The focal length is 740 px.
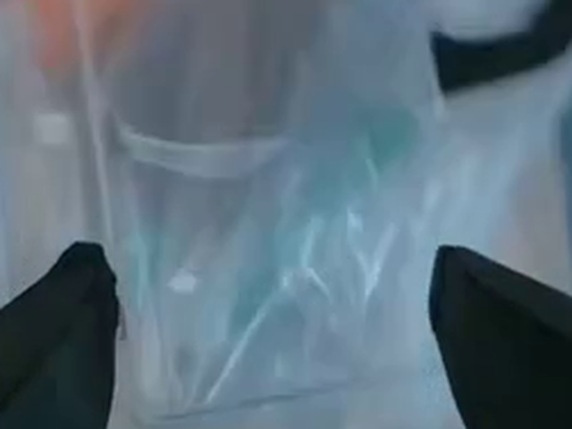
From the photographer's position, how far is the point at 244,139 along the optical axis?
0.25 metres

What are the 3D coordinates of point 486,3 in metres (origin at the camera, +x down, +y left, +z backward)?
(-0.082, -0.077, -0.293)

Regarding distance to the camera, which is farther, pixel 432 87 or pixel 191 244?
pixel 432 87

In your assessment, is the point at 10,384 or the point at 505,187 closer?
the point at 10,384

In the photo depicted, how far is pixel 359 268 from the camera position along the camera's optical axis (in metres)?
0.26

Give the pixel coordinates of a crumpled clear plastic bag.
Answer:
(268, 191)

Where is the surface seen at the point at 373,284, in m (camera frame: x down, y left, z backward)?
(0.024, -0.030, -0.266)

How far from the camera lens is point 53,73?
9.12 inches

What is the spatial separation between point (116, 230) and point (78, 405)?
5.96 inches

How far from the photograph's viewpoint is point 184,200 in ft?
0.80

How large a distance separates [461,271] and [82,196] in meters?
0.16

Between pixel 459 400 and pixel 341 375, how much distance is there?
0.16m

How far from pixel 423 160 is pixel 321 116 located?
0.04m

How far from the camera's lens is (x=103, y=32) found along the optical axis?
0.24 meters

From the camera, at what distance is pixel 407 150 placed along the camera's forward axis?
0.905 feet

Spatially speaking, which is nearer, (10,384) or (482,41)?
(10,384)

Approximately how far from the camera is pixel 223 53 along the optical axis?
253 millimetres

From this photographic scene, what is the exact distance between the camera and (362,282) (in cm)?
26.4
